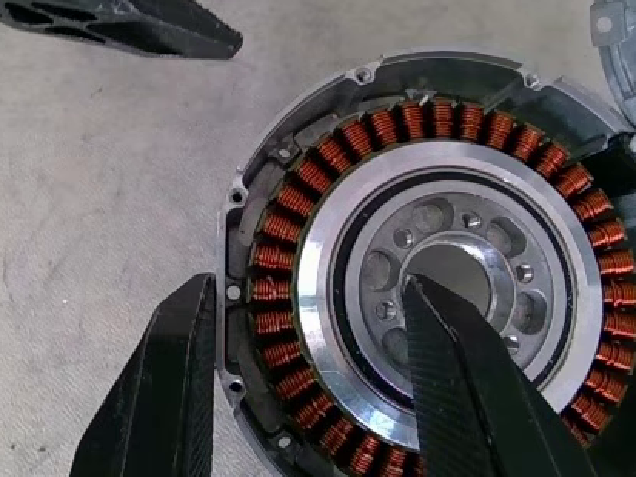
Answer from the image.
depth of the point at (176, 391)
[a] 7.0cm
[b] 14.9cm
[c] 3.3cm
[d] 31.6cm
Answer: a
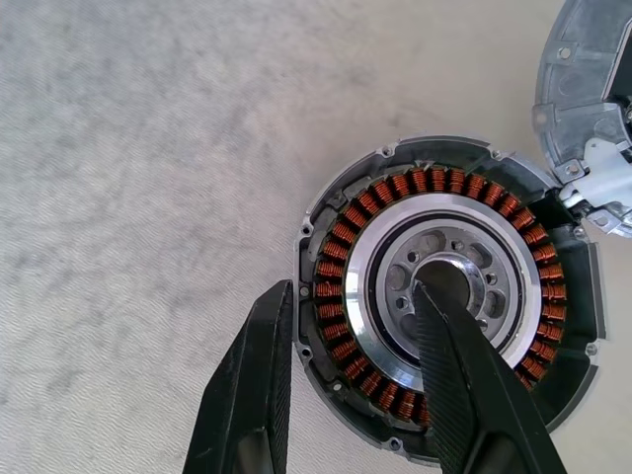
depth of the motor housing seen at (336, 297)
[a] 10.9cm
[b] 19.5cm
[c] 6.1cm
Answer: a
